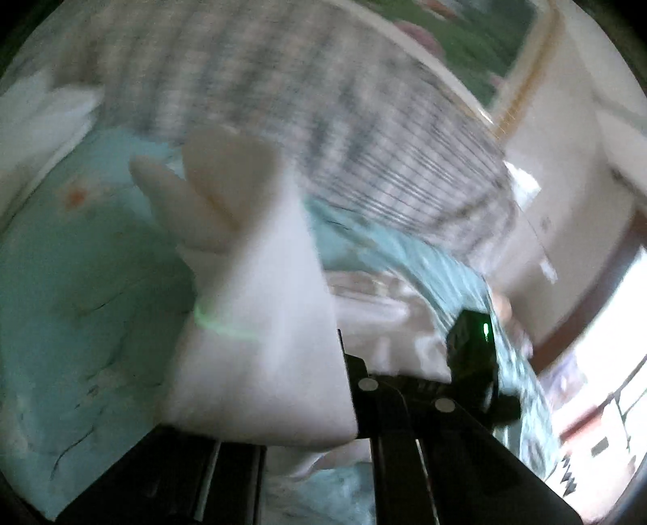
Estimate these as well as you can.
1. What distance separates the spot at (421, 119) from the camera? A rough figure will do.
about 45 centimetres
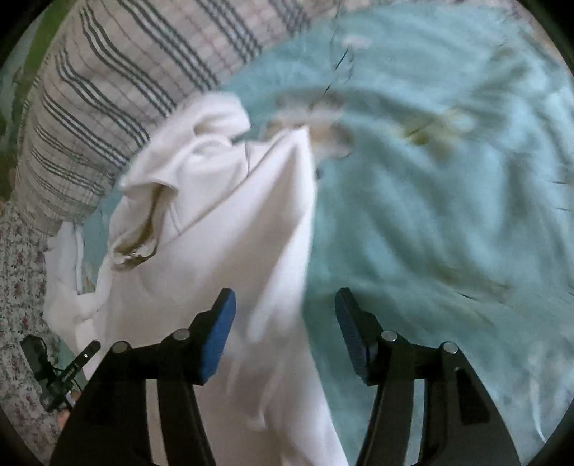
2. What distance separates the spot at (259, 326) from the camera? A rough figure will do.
about 13 centimetres
